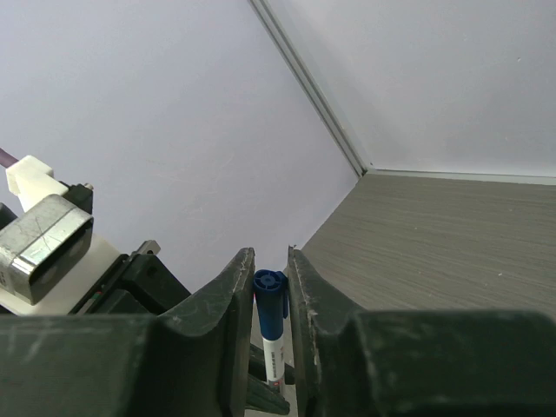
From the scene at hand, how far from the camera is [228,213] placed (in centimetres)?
86.0

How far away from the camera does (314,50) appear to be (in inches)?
32.49

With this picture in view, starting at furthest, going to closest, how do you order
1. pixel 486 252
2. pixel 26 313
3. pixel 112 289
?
pixel 486 252 → pixel 112 289 → pixel 26 313

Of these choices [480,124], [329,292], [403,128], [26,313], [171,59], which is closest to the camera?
[329,292]

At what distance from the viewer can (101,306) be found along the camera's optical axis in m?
0.19

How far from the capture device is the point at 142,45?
2.326ft

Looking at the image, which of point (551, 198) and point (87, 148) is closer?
point (551, 198)

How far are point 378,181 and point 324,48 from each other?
371 millimetres

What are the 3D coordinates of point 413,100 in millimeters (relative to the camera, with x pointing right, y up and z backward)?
(301, 242, -731)

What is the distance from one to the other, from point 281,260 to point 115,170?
1.580 feet

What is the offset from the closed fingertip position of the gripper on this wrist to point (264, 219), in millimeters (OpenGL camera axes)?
(-21, 0, -763)

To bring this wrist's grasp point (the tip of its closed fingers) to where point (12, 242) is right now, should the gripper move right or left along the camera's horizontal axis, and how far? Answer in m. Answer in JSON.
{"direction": "left", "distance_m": 0.112}

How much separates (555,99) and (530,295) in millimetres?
313

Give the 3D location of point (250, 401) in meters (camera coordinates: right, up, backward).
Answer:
(-0.013, -0.110, -0.197)

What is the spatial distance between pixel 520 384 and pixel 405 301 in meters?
0.64

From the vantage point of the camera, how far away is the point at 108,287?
193 millimetres

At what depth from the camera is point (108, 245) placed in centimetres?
21.2

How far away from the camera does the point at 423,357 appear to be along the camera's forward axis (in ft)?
0.10

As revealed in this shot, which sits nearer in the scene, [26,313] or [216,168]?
[26,313]

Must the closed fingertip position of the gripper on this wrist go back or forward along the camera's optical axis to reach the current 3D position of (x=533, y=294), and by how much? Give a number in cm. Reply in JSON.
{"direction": "forward", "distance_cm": 34.6}

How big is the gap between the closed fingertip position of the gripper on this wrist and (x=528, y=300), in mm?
522

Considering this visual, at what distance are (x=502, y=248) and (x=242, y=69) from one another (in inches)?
26.25

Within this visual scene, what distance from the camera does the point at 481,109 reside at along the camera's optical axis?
63.4 centimetres

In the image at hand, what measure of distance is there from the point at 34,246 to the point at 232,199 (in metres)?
0.71

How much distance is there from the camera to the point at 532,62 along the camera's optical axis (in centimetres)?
52.2

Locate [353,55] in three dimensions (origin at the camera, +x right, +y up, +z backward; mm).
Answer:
(177, 349, -753)

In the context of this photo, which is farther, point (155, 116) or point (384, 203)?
point (384, 203)
